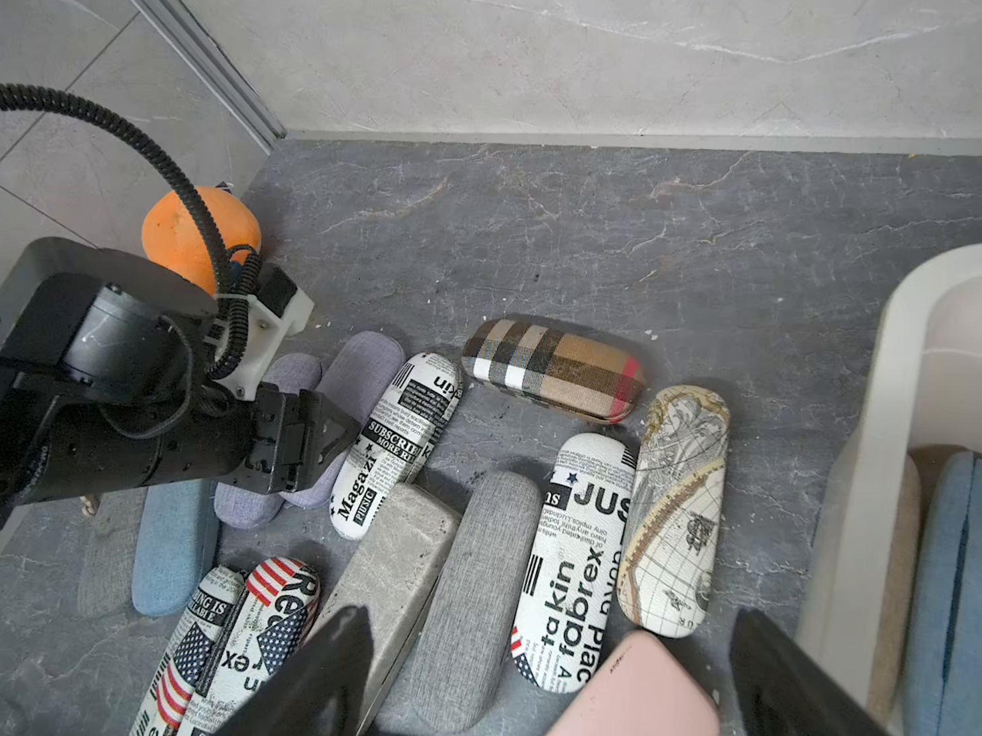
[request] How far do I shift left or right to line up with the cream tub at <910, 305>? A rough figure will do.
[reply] 135mm right
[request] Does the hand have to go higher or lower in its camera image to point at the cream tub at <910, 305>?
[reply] up
